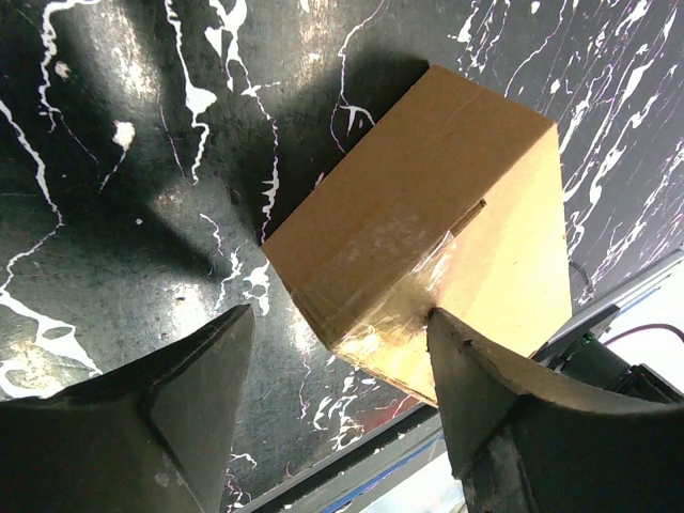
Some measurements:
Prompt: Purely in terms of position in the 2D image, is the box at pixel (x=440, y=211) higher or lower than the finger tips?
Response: higher

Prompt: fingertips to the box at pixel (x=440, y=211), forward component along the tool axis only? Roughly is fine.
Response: about 8 mm

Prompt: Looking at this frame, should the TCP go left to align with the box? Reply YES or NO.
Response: NO

